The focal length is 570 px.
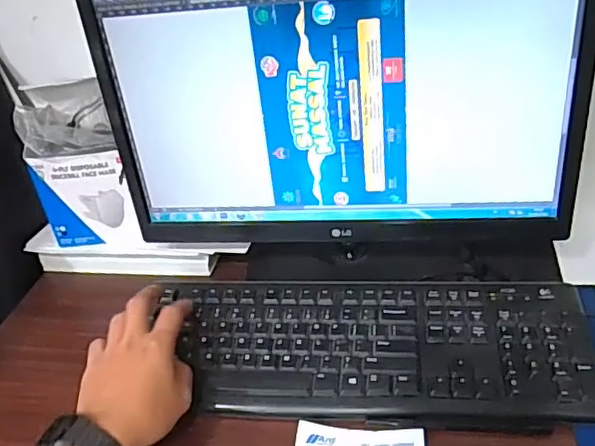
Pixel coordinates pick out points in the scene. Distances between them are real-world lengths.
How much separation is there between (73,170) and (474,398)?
0.47m

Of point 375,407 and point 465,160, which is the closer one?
point 375,407

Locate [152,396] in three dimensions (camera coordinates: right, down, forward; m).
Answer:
(-0.114, 0.137, 0.449)

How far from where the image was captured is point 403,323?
0.55 m

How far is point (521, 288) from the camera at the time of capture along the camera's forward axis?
56.0cm

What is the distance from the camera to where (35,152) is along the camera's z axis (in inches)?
24.07

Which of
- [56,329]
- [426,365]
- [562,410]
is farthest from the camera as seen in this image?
[56,329]

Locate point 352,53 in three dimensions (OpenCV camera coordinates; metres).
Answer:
(0.047, -0.146, 0.489)

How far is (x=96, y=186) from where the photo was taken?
639 millimetres

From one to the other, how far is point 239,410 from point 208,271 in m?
0.22

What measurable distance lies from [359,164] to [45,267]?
1.464 ft

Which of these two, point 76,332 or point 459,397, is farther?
point 76,332

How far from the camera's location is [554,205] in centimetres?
52.7

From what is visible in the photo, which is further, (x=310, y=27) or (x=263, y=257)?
(x=263, y=257)

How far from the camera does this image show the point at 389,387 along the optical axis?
1.625 feet

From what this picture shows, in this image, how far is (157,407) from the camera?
44.9 cm

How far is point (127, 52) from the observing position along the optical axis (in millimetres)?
535

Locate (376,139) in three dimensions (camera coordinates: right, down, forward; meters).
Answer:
(0.073, -0.077, 0.527)

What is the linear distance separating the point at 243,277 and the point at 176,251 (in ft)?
0.27

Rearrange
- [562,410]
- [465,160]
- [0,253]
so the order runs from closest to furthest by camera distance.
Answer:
[562,410]
[465,160]
[0,253]

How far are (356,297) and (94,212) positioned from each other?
1.037 ft

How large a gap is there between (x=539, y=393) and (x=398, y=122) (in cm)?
26.0

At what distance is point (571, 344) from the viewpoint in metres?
0.50
